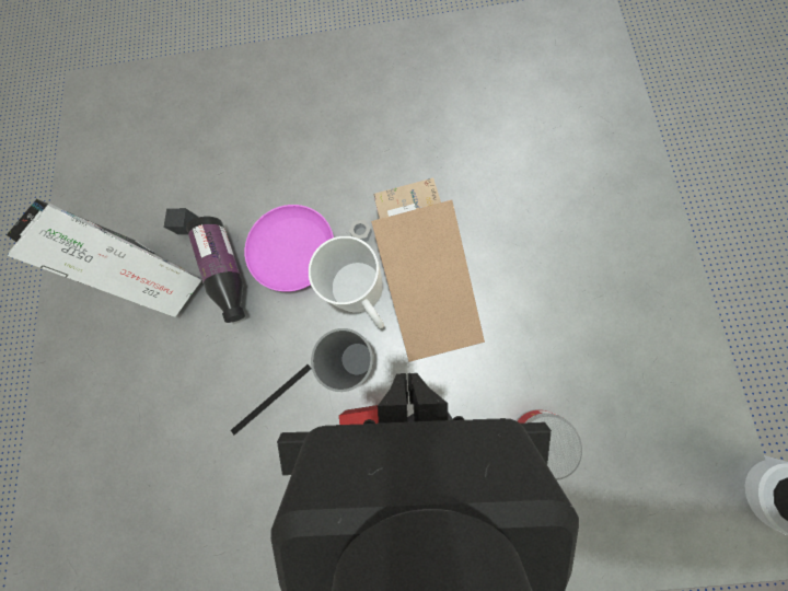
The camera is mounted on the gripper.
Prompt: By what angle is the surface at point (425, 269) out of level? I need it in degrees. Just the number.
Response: 20

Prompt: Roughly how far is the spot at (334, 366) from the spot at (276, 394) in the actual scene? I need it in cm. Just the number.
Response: 12

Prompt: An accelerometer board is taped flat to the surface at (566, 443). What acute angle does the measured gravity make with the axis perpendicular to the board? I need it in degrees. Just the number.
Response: 0

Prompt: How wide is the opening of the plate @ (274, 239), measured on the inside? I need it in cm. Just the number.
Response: 14

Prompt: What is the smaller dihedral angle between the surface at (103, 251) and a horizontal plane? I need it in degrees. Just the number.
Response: 58

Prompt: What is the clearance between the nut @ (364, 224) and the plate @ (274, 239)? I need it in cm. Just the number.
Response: 3

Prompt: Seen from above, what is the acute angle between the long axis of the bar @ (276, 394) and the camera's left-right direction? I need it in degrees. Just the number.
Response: 41

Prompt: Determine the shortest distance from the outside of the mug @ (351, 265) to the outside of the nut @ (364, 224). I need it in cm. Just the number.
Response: 3

